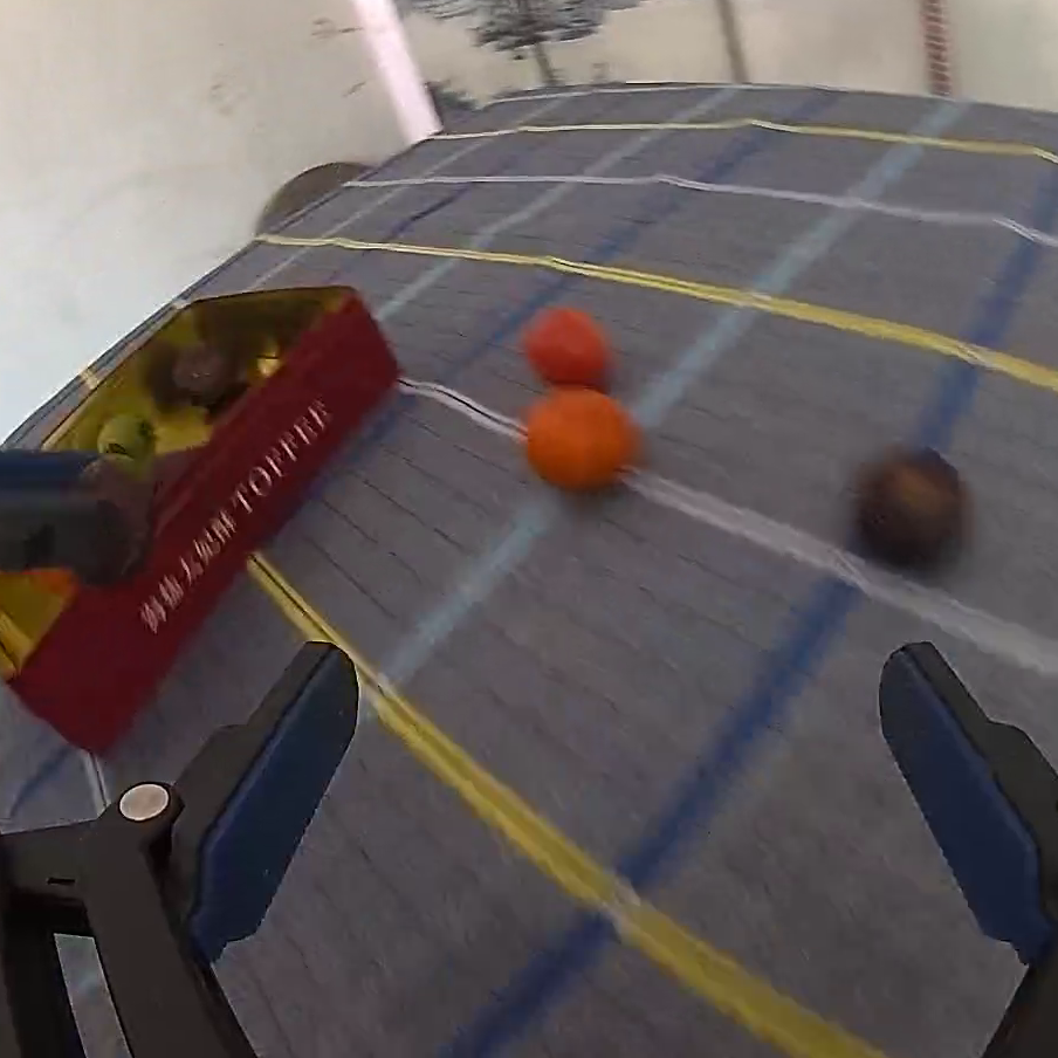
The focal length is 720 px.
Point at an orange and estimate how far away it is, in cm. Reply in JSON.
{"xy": [578, 435], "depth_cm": 23.1}
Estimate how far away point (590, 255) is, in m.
0.385
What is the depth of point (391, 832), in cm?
16.7
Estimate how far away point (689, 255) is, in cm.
35.6
